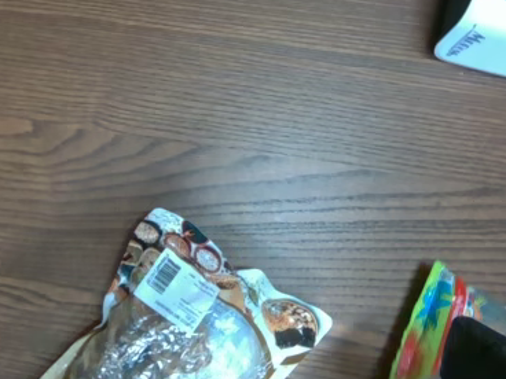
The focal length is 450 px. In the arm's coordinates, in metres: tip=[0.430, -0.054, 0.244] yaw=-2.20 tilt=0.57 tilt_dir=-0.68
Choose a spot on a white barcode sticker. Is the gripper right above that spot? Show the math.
White barcode sticker: at (176, 291)
Spot straight below the gripper: (190, 266)
Gap right in the picture: about -0.009 m
Gap up in the picture: about -0.018 m
Picture right, in the arm's axes = (cos(yaw), sin(yaw)) = (cos(-2.20), sin(-2.20)) = (-0.589, -0.808)
Picture up, in the arm's axes = (-sin(yaw), cos(yaw)) = (0.808, -0.589)
Move = gap right * picture right + gap up * picture up = -0.009 * (-0.589, -0.808) + (-0.018) * (0.808, -0.589) = (-0.009, 0.018) m
Goal = tip + move = (0.430, -0.054) + (-0.009, 0.018) = (0.421, -0.036) m
Distance to move = sqrt((-0.009)^2 + 0.018^2) = 0.02012 m
Lined up (within 0.02 m)? 0.02012 >= 0.02, so no
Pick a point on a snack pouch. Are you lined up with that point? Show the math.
Snack pouch: at (201, 339)
Spot straight below the gripper: (190, 266)
Gap right in the picture: about 0.007 m
Gap up in the picture: about -0.049 m
Picture right, in the arm's axes = (cos(yaw), sin(yaw)) = (cos(-2.20), sin(-2.20)) = (-0.589, -0.808)
Picture up, in the arm's axes = (-sin(yaw), cos(yaw)) = (0.808, -0.589)
Move = gap right * picture right + gap up * picture up = 0.007 * (-0.589, -0.808) + (-0.049) * (0.808, -0.589) = (-0.044, 0.023) m
Goal = tip + move = (0.430, -0.054) + (-0.044, 0.023) = (0.386, -0.031) m
Distance to move = sqrt((-0.044)^2 + 0.023^2) = 0.050 m
Lined up (within 0.02 m)? 0.050 >= 0.02, so no
